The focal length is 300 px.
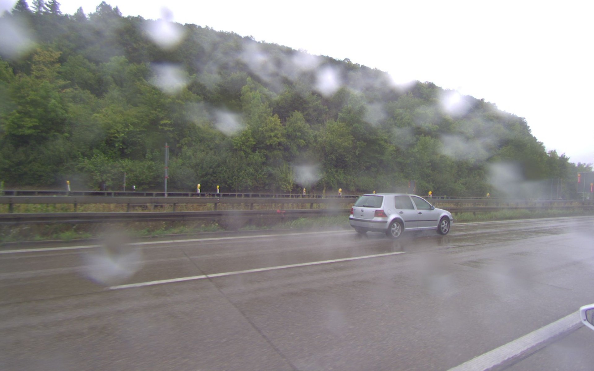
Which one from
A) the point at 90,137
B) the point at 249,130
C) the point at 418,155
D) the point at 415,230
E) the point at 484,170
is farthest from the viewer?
the point at 484,170

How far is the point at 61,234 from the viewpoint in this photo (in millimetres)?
7842

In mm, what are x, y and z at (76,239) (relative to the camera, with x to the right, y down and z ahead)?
(-5895, 1320, 8065)

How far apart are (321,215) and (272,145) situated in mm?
32266

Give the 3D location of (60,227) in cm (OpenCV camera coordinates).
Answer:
(-656, 105, 836)

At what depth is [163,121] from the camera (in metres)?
34.9

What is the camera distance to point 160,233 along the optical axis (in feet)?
29.6

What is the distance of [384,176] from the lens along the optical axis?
5103cm

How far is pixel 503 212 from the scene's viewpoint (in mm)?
19199

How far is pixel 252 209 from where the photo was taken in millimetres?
10949

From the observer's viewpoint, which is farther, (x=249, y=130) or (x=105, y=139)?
(x=249, y=130)

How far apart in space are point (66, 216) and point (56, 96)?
27.8 meters

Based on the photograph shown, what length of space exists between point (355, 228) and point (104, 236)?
7.02 m

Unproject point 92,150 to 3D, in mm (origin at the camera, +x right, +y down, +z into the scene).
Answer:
(-19615, -3375, 28899)

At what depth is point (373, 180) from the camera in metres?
47.8

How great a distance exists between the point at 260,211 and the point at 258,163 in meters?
27.5

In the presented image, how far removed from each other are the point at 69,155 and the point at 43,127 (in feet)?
14.1

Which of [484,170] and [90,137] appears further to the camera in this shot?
[484,170]

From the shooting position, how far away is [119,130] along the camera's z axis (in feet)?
100

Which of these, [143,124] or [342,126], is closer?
[143,124]

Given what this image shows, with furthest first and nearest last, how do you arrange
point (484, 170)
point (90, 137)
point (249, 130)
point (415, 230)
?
point (484, 170) → point (249, 130) → point (90, 137) → point (415, 230)

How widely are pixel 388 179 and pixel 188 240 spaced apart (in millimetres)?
43616

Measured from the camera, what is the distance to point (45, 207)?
8095 mm
